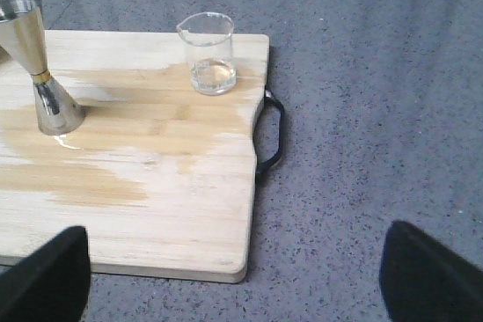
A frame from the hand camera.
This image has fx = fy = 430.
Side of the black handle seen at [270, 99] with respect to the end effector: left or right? Confirmed: right.
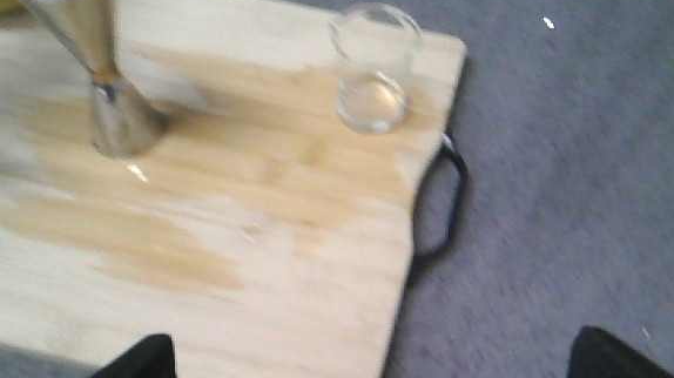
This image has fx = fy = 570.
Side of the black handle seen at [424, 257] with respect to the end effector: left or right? Confirmed: right.
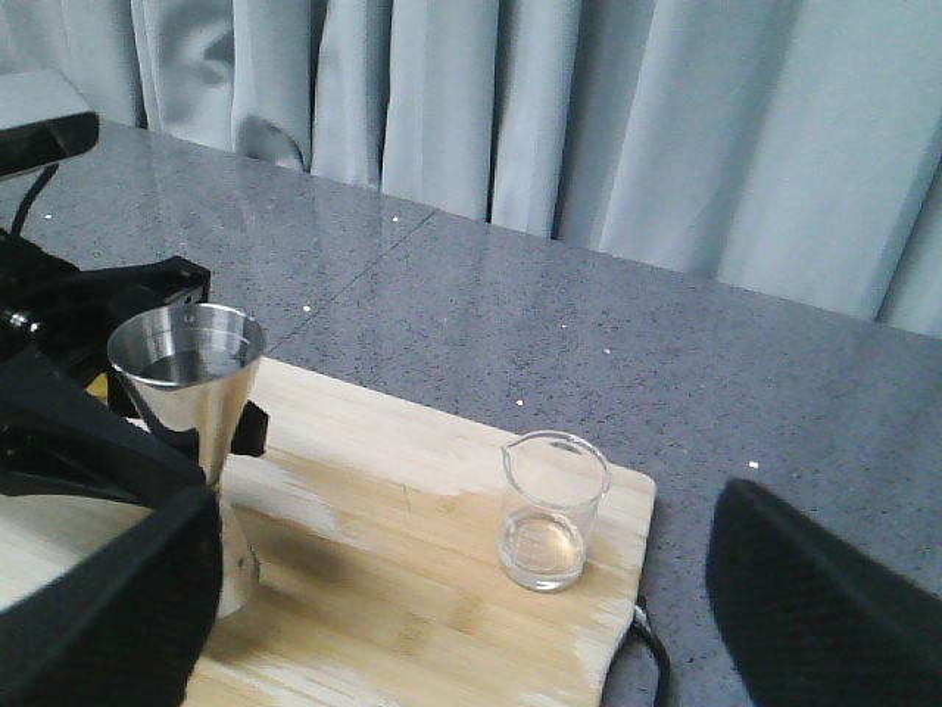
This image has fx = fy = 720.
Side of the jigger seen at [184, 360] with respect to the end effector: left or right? Confirmed: left.
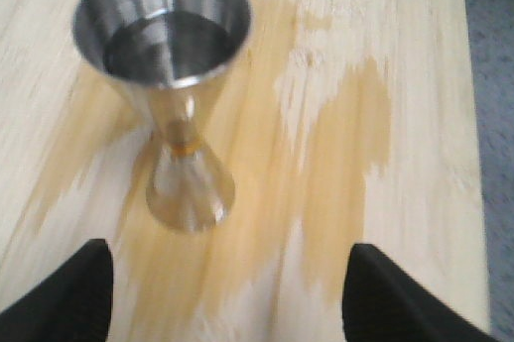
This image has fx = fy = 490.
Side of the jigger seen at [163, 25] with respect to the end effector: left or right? Confirmed: left.
